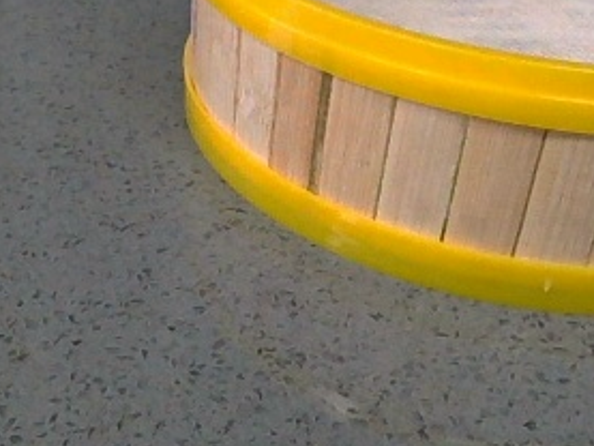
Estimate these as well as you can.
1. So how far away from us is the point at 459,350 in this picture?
8.4 inches
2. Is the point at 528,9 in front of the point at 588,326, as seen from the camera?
No
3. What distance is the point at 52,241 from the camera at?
9.1 inches
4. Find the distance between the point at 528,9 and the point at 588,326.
5.8 inches
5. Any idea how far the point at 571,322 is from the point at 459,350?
1.3 inches
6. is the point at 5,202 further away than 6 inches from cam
Yes
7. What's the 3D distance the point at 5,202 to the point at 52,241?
0.9 inches
